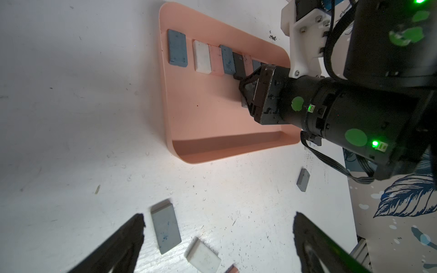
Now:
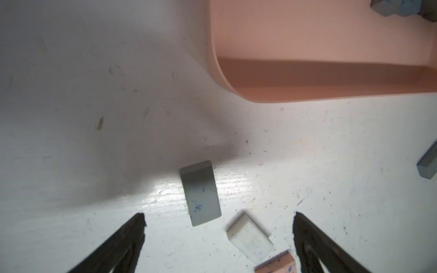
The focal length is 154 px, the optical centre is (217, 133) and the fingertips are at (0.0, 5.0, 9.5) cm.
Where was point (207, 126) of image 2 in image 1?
[168, 180]
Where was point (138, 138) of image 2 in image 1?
[123, 195]
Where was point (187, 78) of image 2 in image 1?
[155, 153]
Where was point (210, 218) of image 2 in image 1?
[174, 245]
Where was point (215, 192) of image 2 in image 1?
[176, 225]
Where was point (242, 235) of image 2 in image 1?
[197, 254]
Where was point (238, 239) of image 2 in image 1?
[195, 258]
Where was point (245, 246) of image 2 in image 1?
[200, 264]
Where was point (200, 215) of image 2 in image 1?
[167, 244]
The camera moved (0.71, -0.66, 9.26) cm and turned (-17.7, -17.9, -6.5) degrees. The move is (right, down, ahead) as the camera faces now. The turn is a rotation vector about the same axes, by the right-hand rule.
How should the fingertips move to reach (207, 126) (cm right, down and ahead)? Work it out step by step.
Same point in image 1: (168, 180)
Lens distortion: small, but non-square pixels can throw off triangulation
Depth by eye ≈ 11.9 cm
Right of the camera = (x - centre x) × depth / focal length = (207 - 217) × 11.9 / 154 = -0.8 cm
Down from the camera = (y - centre y) × depth / focal length = (126 - 133) × 11.9 / 154 = -0.5 cm
Offset = (right, down, depth) - fingertips = (-0.8, -0.5, 11.9) - (0.0, 5.0, 9.5) = (-0.8, -5.5, 2.4) cm
Would the fingertips close on that exact spot? no
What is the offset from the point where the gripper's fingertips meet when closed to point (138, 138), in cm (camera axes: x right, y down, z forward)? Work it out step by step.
Same point in image 1: (123, 195)
Lens distortion: small
With the camera's turn undone = (123, 195) rotated by (17.7, 17.9, 6.5) degrees = (181, 134)
Parallax in x = 181 - 138 = 43 px
Pixels from centre = 181 - 217 = -36 px
Depth = (focal length × move right - pixels from centre × move ahead) / parallax = (154 × 0.71 - (-36) × 9.26) / 43 = (109.34 - (-333.36)) / 43 = 442.7 / 43 = 10.3 cm
Right of the camera = (x - centre x) × depth / focal length = (138 - 217) × 10.3 / 154 = -5.3 cm
Down from the camera = (y - centre y) × depth / focal length = (138 - 133) × 10.3 / 154 = 0.3 cm
Offset = (right, down, depth) - fingertips = (-5.3, 0.3, 10.3) - (0.0, 5.0, 9.5) = (-5.3, -4.7, 0.8) cm
Would the fingertips close on that exact spot? no
